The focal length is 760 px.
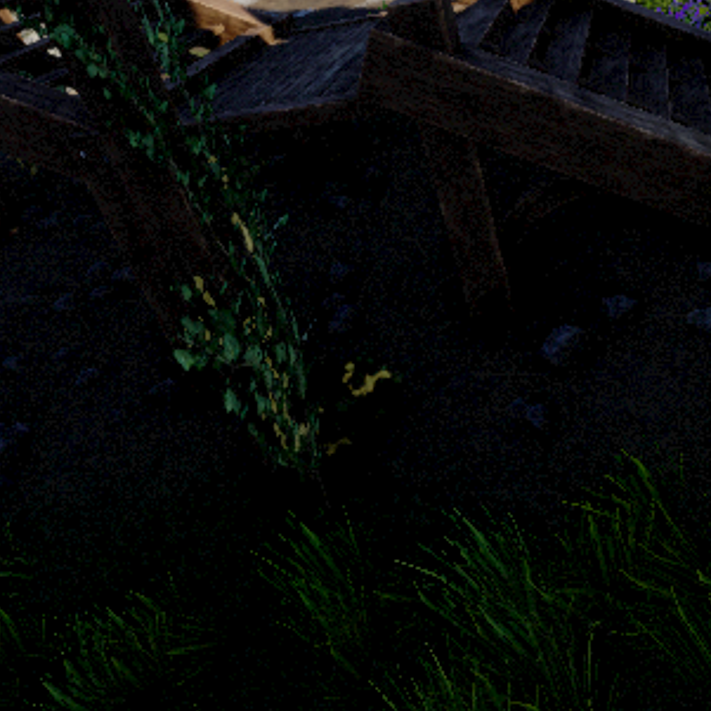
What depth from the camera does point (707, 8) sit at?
35.5 ft

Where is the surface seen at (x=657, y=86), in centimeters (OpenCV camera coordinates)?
(263, -235, 594)

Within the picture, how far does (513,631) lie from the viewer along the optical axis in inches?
153

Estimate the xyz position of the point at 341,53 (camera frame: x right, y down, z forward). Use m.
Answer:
(-0.09, -2.86, 6.88)

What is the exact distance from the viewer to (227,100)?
648cm

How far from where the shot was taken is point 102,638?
5363 mm

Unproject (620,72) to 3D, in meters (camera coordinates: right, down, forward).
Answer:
(2.28, -2.45, 5.92)

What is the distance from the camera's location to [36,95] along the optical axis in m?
6.26

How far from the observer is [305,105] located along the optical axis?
559 cm

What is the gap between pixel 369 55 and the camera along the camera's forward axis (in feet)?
16.2

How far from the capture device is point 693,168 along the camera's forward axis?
15.3 feet

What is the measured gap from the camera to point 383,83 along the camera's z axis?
5028mm
